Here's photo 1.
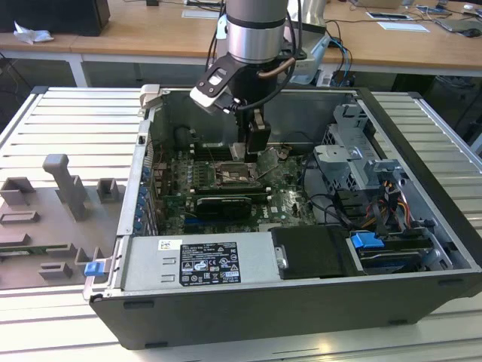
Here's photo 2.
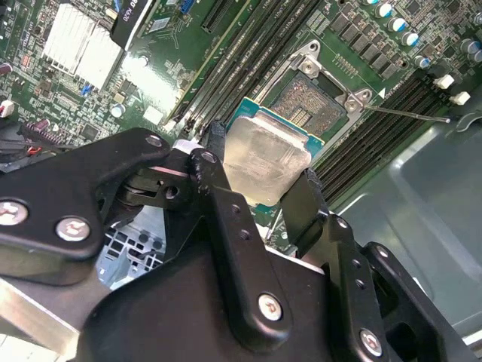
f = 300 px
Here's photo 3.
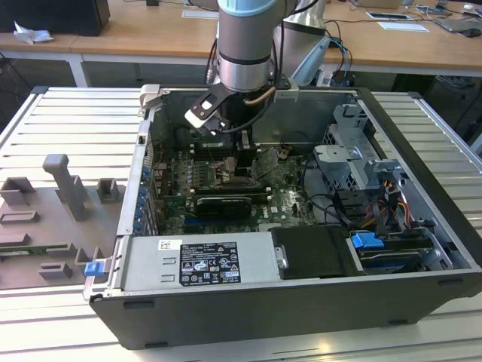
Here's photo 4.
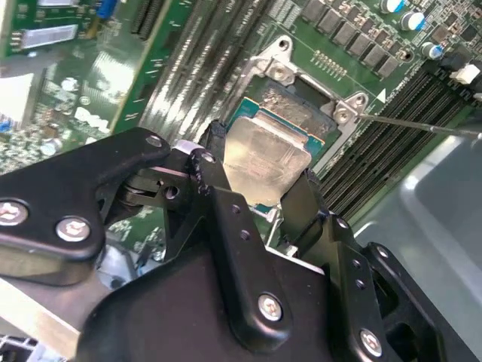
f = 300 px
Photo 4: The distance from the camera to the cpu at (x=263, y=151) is 0.141 meters.
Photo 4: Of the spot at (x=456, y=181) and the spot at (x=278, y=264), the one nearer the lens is the spot at (x=278, y=264).
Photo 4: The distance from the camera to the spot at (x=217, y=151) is 0.126 meters.
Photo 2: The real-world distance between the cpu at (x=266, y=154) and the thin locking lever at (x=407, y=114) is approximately 0.154 meters.
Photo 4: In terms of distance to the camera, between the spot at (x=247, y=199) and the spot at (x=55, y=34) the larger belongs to the spot at (x=247, y=199).
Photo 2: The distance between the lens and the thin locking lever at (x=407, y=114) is 0.233 meters.
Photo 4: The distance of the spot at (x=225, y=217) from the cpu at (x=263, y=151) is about 0.067 meters.
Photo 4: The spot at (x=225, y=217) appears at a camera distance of 0.080 meters.
